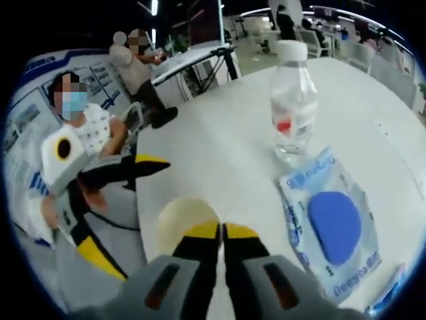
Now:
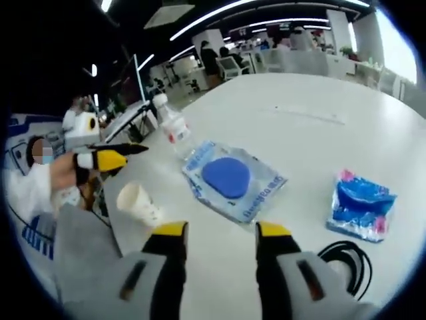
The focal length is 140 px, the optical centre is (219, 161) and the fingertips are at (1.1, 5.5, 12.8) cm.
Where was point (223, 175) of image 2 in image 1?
[336, 224]
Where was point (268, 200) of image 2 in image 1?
[359, 283]
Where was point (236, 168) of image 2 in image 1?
[351, 220]
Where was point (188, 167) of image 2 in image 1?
[289, 181]
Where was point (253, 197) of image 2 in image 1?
[350, 272]
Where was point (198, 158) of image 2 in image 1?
[308, 174]
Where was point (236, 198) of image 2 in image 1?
[336, 265]
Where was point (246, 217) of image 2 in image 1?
[335, 295]
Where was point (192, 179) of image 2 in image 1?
[294, 209]
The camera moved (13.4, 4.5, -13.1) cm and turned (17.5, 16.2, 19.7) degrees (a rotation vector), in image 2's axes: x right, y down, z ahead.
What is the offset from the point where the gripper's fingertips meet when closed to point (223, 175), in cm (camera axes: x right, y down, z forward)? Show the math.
Same point in image 1: (336, 224)
Lens distortion: too large to triangulate
Estimated depth ≈ 26.7 cm
Right of the camera ≈ 0.9 cm
Down from the camera ≈ 2.6 cm
From the fingertips = (right, down, depth) - fingertips = (0.9, 2.6, 26.7) - (1.1, 5.5, 12.8) = (-0.2, -2.9, 13.9) cm
If I closed now, would that point be between the fingertips? no
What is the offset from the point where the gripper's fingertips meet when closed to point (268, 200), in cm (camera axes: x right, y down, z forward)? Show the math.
Same point in image 1: (359, 283)
Lens distortion: too large to triangulate
Estimated depth ≈ 19.0 cm
Right of the camera ≈ 7.1 cm
Down from the camera ≈ 5.6 cm
From the fingertips = (right, down, depth) - fingertips = (7.1, 5.6, 19.0) - (1.1, 5.5, 12.8) = (6.0, 0.1, 6.2) cm
If I closed now, would that point be between the fingertips? no
